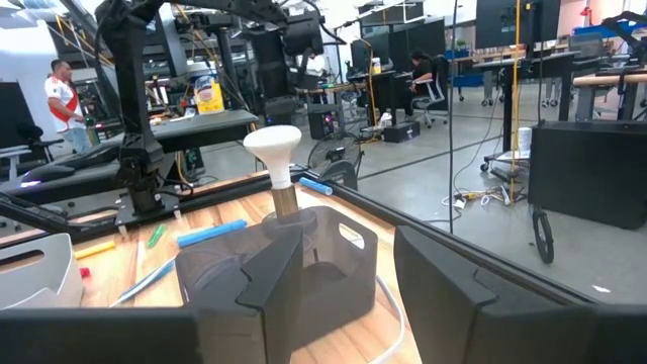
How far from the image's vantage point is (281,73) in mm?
602

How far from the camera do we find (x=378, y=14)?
15.498 feet

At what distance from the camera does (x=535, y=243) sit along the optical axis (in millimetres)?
1904

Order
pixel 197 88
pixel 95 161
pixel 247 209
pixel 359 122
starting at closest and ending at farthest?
pixel 247 209
pixel 95 161
pixel 197 88
pixel 359 122

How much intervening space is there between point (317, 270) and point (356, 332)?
0.405ft

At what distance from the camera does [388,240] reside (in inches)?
19.47

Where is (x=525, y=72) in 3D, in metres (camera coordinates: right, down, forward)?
(1.352, -0.740, 2.135)

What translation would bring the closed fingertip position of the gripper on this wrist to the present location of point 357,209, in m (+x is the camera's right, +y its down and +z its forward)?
(0.059, 0.029, 0.505)

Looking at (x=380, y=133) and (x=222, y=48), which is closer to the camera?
(x=222, y=48)

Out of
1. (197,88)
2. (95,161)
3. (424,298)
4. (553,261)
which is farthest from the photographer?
(553,261)

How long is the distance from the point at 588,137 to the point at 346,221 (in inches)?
81.81

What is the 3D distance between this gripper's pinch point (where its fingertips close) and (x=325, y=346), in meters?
0.249

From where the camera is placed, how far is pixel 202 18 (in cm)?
117.5

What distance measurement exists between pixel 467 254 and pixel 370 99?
15.142 ft

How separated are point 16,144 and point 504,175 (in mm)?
5284

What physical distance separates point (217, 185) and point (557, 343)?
855 millimetres

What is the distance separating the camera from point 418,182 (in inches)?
121.42

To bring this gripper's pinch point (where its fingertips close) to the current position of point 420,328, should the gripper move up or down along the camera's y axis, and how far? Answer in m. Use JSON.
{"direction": "down", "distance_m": 0.020}

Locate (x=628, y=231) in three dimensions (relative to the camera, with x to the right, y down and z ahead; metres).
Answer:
(1.767, 0.266, 1.854)

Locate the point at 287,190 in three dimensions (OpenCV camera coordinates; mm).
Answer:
(-54, 10, 548)

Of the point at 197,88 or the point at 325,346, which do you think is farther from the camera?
the point at 197,88

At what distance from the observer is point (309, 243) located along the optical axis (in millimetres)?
434

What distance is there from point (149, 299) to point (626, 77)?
256.2 cm

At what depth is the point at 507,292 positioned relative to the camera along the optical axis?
2.47 inches

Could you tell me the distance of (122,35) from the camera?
1.886ft

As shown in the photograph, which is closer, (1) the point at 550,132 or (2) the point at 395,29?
(1) the point at 550,132

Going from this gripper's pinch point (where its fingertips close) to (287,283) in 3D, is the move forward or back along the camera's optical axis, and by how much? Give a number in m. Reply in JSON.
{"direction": "back", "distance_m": 0.033}
